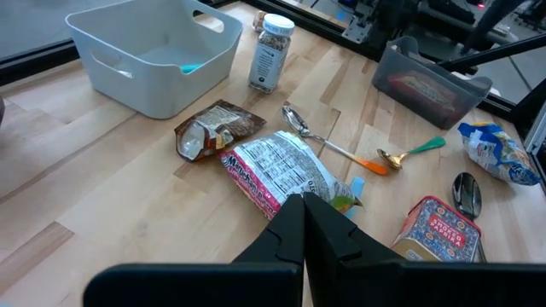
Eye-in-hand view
[request] Going from the top of the image toward the bottom, which do you get to later: the brown packet seen at (x=224, y=123) or the spice jar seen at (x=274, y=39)?
[reply] the brown packet
[request] To get the snack bag seen at (x=493, y=150) more centred, should the arm rotate the camera a bit right?
[reply] yes
